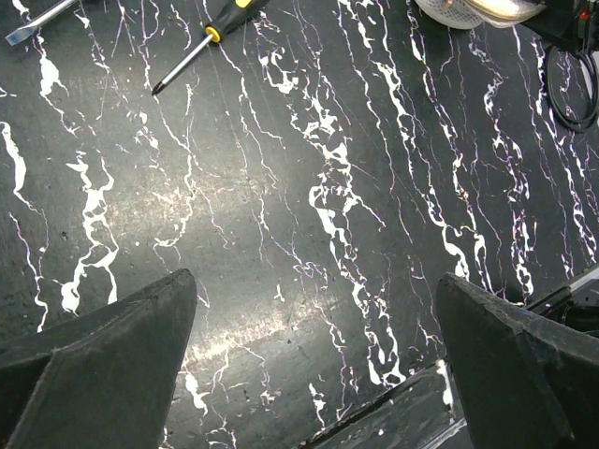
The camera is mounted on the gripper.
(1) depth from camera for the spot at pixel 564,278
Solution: 21.2 in
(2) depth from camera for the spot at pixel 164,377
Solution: 4.7 in
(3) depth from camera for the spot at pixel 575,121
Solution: 23.1 in
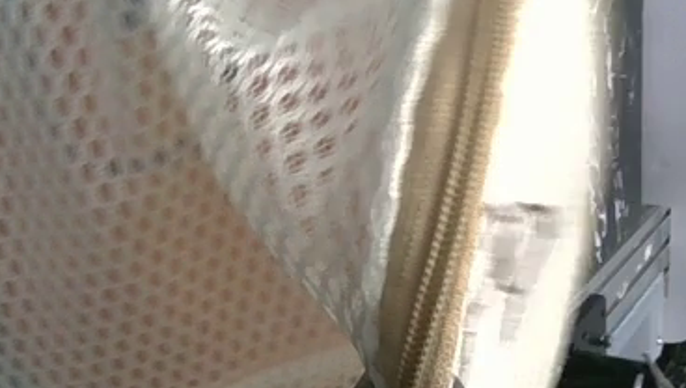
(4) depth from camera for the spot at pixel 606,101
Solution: 23.2 in
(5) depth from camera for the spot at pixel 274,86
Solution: 5.7 in
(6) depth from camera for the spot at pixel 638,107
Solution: 25.8 in
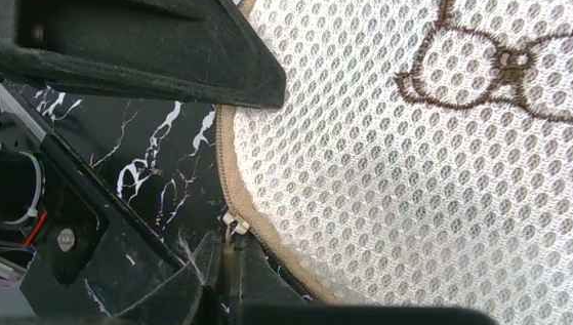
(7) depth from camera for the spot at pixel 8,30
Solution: 4.1 in
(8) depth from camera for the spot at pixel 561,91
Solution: 4.8 in
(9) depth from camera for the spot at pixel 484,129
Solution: 5.0 in
